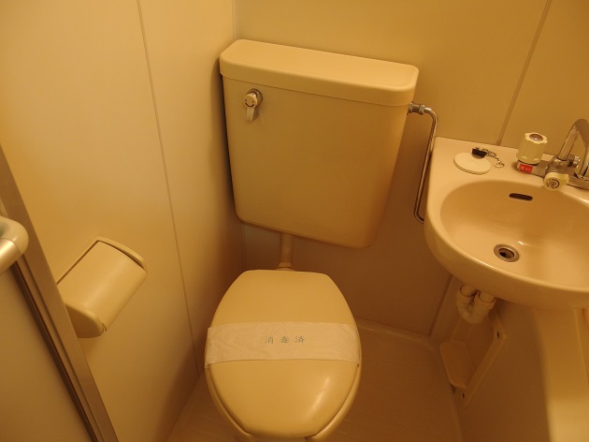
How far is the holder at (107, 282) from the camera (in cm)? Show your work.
Endpoints: (139, 255), (78, 337)
Real size ≈ 17.6 cm
Size in pixels = √((139 − 78)² + (337 − 255)²) = 102 px
Focal length ≈ 480 px
Depth = focal length × real size ÷ size in pixels = 480 × 17.6 ÷ 102 = 82.8 cm
